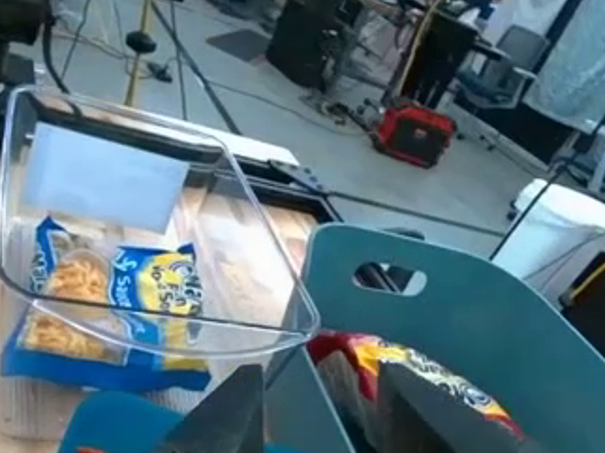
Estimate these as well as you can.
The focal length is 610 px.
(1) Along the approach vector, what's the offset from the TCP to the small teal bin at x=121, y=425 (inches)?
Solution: ~4.8in
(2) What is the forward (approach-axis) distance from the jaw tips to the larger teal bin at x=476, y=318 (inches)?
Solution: ~12.0in
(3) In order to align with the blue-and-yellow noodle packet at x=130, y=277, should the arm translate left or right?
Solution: left
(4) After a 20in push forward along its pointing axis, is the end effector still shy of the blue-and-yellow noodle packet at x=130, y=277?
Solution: no
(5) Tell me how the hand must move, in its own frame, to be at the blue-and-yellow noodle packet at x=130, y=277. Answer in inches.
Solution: left: 3.9in, down: 3.0in, forward: 10.4in
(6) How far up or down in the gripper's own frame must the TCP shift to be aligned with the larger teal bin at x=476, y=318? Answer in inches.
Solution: down: 4.9in
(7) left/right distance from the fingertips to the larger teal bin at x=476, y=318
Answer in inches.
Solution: right: 5.4in
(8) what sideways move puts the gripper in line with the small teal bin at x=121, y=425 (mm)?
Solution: left: 74mm
